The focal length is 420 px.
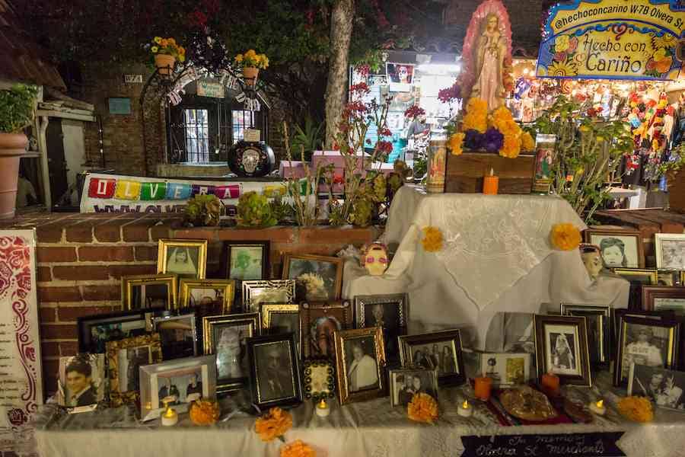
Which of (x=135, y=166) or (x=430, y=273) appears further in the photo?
(x=135, y=166)

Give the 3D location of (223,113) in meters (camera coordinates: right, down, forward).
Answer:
(-2.61, -2.53, 9.31)

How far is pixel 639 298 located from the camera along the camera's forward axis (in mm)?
1971

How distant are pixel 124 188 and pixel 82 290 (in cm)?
155

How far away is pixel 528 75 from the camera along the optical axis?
17.2 ft

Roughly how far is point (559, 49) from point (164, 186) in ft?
14.1

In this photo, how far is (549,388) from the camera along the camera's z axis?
1729 mm

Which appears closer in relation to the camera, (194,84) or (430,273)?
(430,273)

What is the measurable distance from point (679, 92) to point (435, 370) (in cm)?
519

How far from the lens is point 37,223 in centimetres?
215

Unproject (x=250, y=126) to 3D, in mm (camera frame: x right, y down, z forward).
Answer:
(-1817, -2029, 8422)

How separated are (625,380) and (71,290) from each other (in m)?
2.61

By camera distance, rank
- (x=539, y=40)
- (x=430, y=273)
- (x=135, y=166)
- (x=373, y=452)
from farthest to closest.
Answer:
(x=135, y=166) > (x=539, y=40) > (x=430, y=273) > (x=373, y=452)

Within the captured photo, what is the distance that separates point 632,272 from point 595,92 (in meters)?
3.82

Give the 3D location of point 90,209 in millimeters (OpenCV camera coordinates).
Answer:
(-2043, -151, 3441)

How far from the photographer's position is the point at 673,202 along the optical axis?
8.20 ft

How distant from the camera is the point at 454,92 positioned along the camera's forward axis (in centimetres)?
204

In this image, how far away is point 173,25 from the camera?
580 centimetres

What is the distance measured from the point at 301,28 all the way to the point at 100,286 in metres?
4.59

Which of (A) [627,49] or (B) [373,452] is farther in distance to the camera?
(A) [627,49]

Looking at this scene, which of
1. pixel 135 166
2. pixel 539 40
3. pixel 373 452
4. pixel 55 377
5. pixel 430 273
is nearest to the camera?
pixel 373 452

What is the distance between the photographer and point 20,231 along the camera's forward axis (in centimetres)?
203

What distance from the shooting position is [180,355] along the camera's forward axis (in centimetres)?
179
